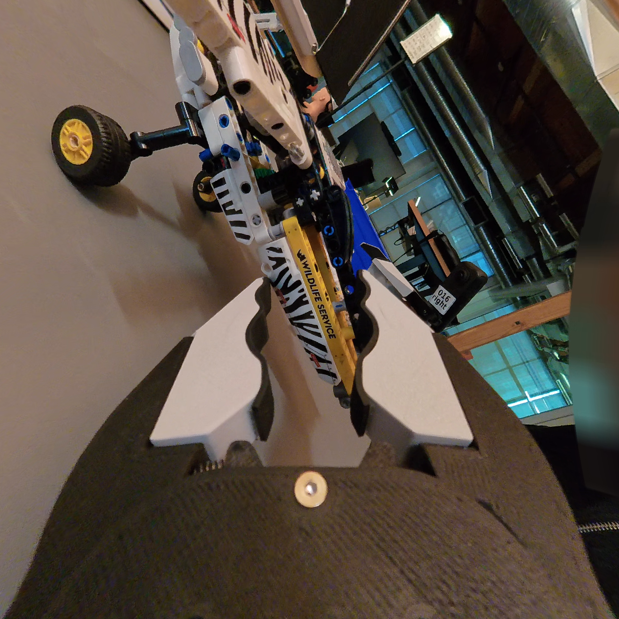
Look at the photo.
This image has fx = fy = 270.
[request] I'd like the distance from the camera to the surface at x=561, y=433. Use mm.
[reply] Approximately 329 mm.
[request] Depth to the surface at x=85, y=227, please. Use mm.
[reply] Approximately 122 mm.
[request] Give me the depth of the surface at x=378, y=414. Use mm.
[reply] Approximately 69 mm.
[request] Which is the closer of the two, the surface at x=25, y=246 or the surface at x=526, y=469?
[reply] The surface at x=526, y=469.
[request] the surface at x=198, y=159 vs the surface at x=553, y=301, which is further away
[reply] The surface at x=553, y=301.
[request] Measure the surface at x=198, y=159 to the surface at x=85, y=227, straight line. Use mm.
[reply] Approximately 154 mm.
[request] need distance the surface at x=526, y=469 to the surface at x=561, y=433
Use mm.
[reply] Approximately 396 mm.
